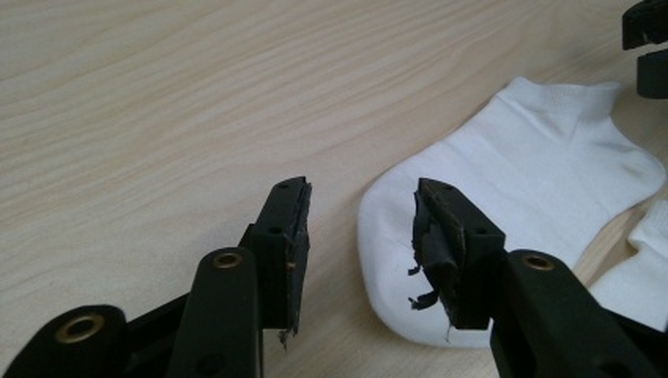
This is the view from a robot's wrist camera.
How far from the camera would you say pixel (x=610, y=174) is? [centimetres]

18.5

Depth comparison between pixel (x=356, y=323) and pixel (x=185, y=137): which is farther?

pixel (x=185, y=137)

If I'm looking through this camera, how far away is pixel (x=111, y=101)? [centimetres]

15.2

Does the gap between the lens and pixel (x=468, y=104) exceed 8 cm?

yes

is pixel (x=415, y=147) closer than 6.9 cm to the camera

no

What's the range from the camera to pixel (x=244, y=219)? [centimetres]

13.7

